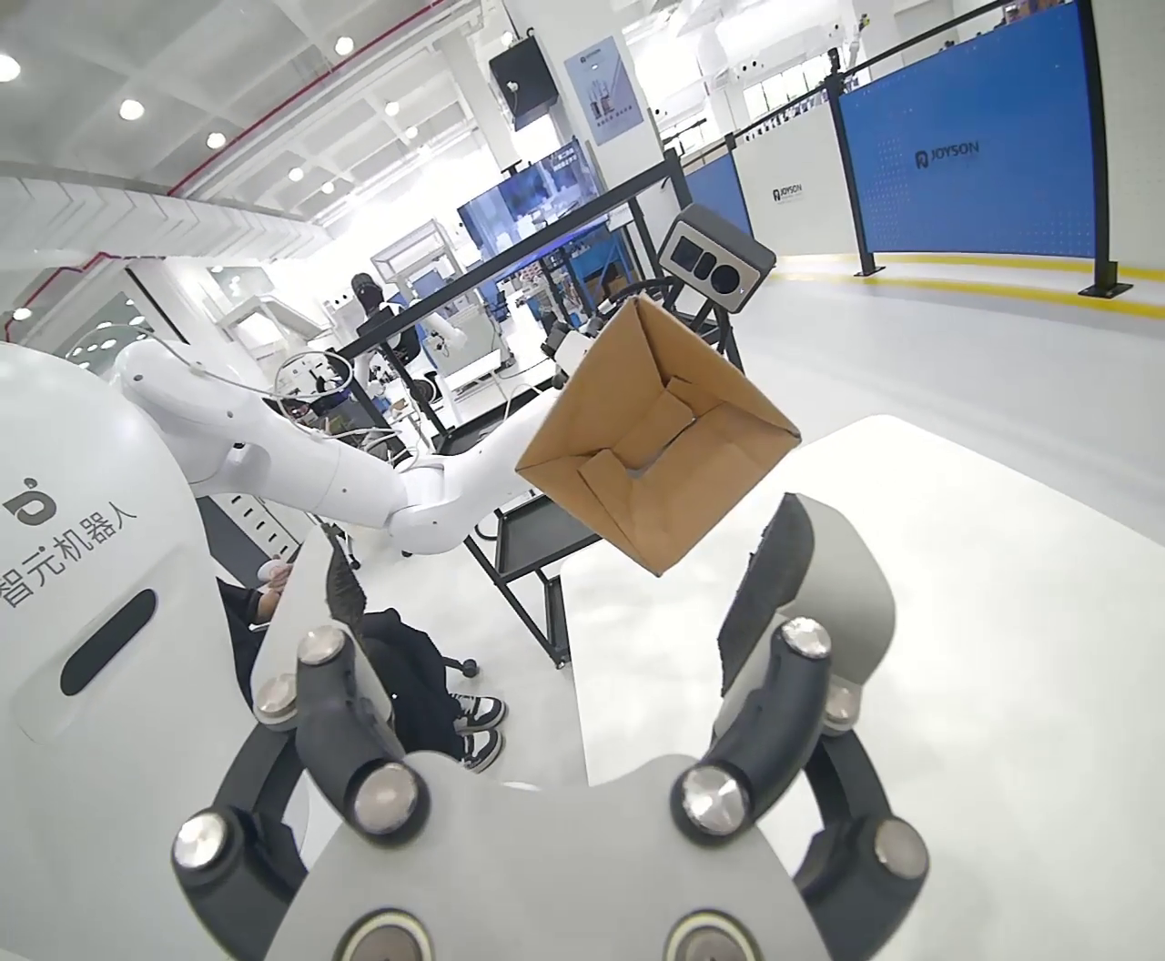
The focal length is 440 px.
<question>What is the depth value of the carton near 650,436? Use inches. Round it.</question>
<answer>Close to 8 inches.</answer>
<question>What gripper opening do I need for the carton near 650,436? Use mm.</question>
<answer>Probably around 86 millimetres.</answer>
